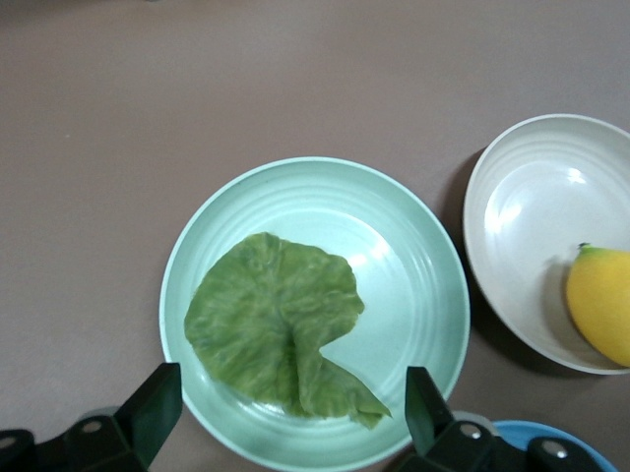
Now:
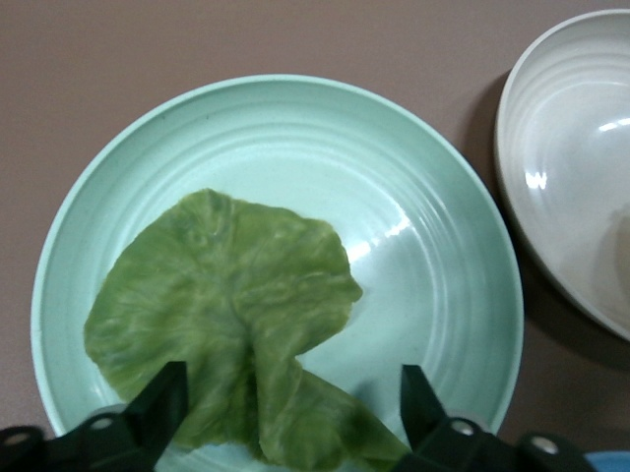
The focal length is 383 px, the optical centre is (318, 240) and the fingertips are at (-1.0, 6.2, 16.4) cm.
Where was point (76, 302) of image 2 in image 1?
[180, 304]
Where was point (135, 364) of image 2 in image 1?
[215, 347]
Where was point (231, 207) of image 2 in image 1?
[279, 245]
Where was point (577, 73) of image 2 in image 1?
[532, 154]
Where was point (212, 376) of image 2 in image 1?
[265, 358]
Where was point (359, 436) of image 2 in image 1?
[358, 398]
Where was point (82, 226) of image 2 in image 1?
[184, 255]
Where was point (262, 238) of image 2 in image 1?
[300, 267]
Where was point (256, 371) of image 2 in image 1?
[296, 356]
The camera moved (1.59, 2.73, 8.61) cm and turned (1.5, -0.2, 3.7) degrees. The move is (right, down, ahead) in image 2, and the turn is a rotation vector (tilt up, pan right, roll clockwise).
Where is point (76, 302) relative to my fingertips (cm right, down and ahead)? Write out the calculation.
Match in image 1: (180, 304)
Lens distortion: small
With the camera's turn undone = (180, 304) rotated by (-1.5, 0.2, -3.7) degrees = (186, 323)
Parallax in x = 186 - 76 = 110 px
Pixels from centre = 186 - 318 = -132 px
Depth = (focal length * move right - pixels from centre * move ahead) / parallax = (383 * 1.59 - (-132) * 8.61) / 110 = (608.97 - (-1136.52)) / 110 = 1745.49 / 110 = 15.9 cm
Right of the camera ~ -10.2 cm
Down from the camera ~ 2.6 cm
Offset = (right, down, depth) - fingertips = (-10.2, 2.6, 15.9) - (-1.0, 6.2, 16.4) = (-9.2, -3.6, -0.5) cm
Between the fingers? no
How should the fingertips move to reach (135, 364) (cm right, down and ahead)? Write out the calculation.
Match in image 1: (215, 347)
Lens distortion: small
With the camera's turn undone = (215, 347) rotated by (-1.5, 0.2, -3.7) degrees = (223, 364)
Parallax in x = 223 - 135 = 88 px
Pixels from centre = 223 - 318 = -95 px
Depth = (focal length * move right - pixels from centre * move ahead) / parallax = (383 * 1.59 - (-95) * 8.61) / 88 = (608.97 - (-817.95)) / 88 = 1426.92 / 88 = 16.2 cm
Right of the camera = (x - centre x) * depth / focal length = (135 - 318) * 16.2 / 383 = -7.7 cm
Down from the camera = (y - centre y) * depth / focal length = (364 - 240) * 16.2 / 383 = 5.2 cm
Offset = (right, down, depth) - fingertips = (-7.7, 5.2, 16.2) - (-1.0, 6.2, 16.4) = (-6.7, -1.0, -0.2) cm
Between the fingers? no
